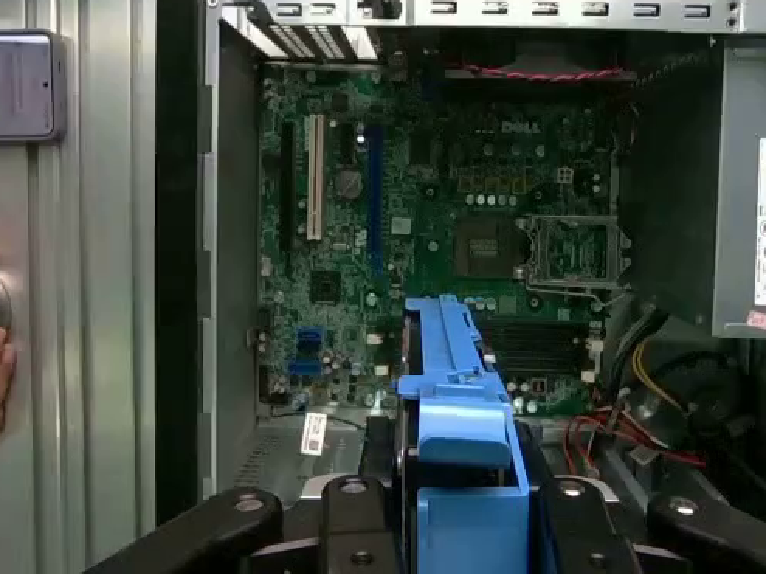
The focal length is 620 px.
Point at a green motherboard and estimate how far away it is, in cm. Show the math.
Location: (430, 186)
Edges: (260, 235), (617, 246)
Apparent span = sqrt((617 - 260)^2 + (246 - 235)^2) = 357 px
Physical span ≈ 24.3 cm
Distance = focal length * physical span / apparent span = 620 * 24.3 / 357 = 42.2 cm
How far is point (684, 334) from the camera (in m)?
0.43
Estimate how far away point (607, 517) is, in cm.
10.3
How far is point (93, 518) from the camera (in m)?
0.47
